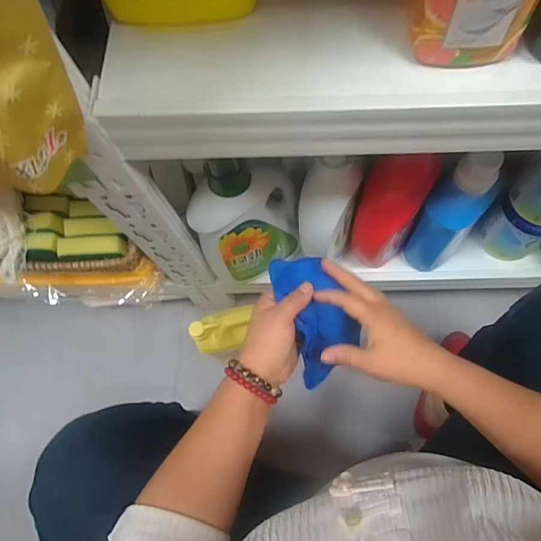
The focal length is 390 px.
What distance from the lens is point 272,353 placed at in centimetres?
40.9

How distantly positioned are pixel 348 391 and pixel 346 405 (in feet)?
0.102

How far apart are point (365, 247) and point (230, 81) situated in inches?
14.20

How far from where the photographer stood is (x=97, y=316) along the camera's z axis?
3.248ft

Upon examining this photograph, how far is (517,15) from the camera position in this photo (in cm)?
30.9

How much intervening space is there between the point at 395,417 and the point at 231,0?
763mm

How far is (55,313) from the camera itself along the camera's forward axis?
980 millimetres

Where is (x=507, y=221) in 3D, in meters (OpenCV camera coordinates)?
(0.411, -0.083, 0.643)

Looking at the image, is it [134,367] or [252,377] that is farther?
[134,367]

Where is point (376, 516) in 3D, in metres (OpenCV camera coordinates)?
(0.082, 0.189, 0.281)

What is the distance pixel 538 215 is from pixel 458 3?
0.409 metres

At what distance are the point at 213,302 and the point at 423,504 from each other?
0.644m

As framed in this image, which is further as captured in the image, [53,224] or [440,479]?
[53,224]

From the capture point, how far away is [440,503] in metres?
0.264

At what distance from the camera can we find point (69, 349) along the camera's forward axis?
3.208ft

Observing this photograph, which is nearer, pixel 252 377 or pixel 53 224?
pixel 252 377

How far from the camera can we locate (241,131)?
0.451m

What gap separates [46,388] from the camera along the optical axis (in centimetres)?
95.7

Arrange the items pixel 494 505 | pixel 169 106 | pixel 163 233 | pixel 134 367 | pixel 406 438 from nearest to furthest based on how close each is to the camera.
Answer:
pixel 494 505, pixel 169 106, pixel 163 233, pixel 406 438, pixel 134 367

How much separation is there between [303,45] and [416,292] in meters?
0.615

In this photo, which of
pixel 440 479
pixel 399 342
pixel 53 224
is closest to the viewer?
pixel 440 479

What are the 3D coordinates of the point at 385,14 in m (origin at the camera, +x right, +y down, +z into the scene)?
(0.113, -0.244, 0.384)

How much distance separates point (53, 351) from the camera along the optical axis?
97.2 centimetres
